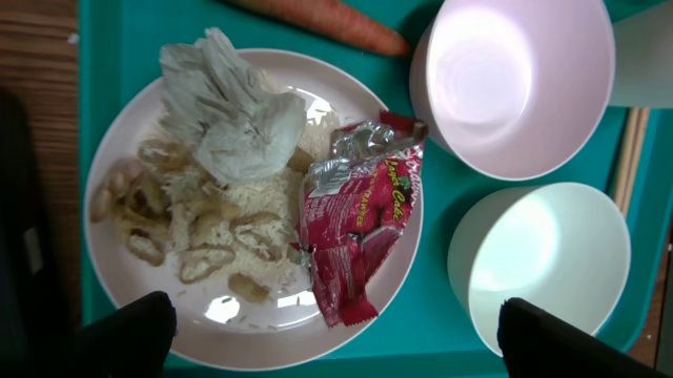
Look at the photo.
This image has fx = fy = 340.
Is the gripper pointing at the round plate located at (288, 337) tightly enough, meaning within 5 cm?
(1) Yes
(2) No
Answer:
2
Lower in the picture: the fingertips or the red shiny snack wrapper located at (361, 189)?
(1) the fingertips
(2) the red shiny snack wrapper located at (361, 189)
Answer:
1
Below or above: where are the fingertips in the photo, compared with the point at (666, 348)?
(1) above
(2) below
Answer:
1
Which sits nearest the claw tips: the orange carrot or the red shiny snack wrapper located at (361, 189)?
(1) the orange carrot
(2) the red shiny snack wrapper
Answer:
2
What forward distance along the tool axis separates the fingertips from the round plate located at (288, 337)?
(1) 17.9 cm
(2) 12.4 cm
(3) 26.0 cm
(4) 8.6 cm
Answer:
4
